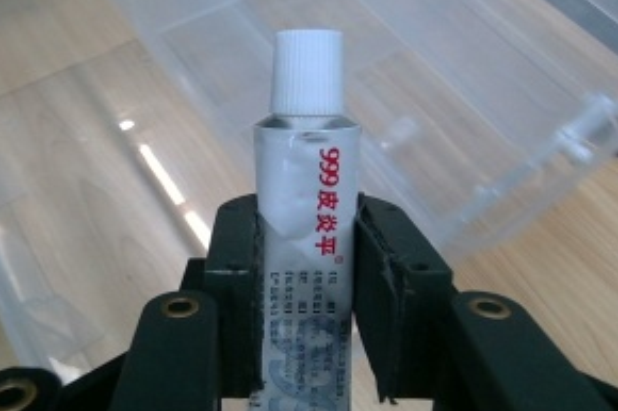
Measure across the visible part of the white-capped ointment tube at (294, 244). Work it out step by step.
True size ≈ 1.7 cm
Edges: (264, 244), (352, 246)
Size in the image = sqrt((352 - 264)^2 + (246 - 244)^2) = 88 px
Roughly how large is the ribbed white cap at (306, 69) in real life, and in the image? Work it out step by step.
True size ≈ 1.6 cm
Edges: (306, 30), (306, 113)
Size in the image = 113 - 30 = 83 px
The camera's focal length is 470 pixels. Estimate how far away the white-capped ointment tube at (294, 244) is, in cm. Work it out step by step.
Depth = focal length * true size / size in the image = 470 * 1.7 / 88 = 9.1 cm
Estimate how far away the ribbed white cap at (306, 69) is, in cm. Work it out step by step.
Depth = focal length * true size / size in the image = 470 * 1.6 / 83 = 9.1 cm
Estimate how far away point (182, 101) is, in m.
0.376
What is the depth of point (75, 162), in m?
0.344
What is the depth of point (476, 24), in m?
0.441
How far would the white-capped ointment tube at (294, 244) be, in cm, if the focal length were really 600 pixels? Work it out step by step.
Depth = focal length * true size / size in the image = 600 * 1.7 / 88 = 11.6 cm
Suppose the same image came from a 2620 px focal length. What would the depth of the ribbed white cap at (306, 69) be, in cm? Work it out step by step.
Depth = focal length * true size / size in the image = 2620 * 1.6 / 83 = 50.5 cm
